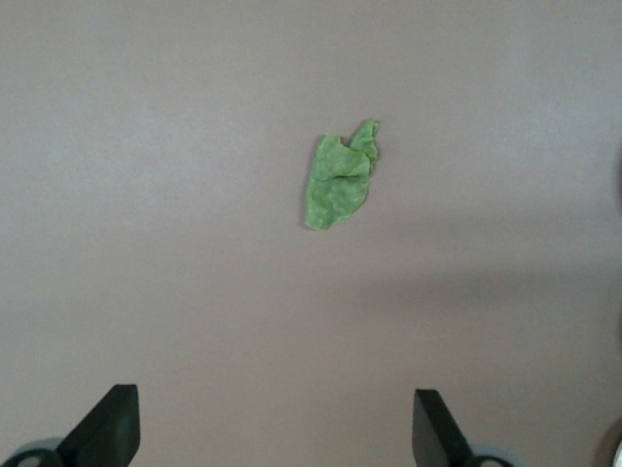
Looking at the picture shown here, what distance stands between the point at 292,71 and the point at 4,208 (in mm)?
402

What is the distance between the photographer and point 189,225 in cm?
58.8

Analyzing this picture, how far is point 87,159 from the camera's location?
0.578 metres

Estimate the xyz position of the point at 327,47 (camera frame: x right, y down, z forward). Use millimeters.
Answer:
(19, -225, 566)

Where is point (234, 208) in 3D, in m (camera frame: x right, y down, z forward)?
(-0.096, -0.032, 0.586)

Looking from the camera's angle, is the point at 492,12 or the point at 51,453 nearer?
the point at 51,453

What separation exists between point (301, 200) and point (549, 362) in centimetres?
38.6

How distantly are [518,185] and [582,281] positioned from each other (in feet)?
0.498

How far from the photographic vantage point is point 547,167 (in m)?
0.584

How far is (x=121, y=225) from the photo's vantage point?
58.7 cm

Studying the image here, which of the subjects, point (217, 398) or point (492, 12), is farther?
point (217, 398)

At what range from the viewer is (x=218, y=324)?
602mm

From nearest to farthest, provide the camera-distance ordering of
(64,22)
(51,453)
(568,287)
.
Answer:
(51,453) < (64,22) < (568,287)

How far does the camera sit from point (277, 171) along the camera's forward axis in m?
0.582

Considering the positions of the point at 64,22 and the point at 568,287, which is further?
the point at 568,287

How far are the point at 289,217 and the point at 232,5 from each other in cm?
26.5

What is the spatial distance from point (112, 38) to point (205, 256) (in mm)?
289

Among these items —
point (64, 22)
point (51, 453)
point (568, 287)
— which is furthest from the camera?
point (568, 287)

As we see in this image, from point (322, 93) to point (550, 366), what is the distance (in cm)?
45.9

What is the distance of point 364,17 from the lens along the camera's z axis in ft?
1.847

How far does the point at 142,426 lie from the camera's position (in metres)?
0.616

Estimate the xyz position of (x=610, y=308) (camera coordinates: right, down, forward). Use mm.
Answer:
(388, 97, 603)

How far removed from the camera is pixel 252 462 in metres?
0.623
